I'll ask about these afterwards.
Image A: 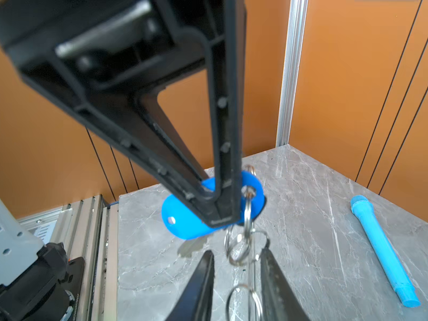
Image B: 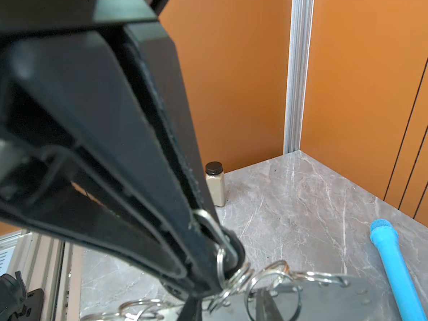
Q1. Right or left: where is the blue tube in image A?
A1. Right

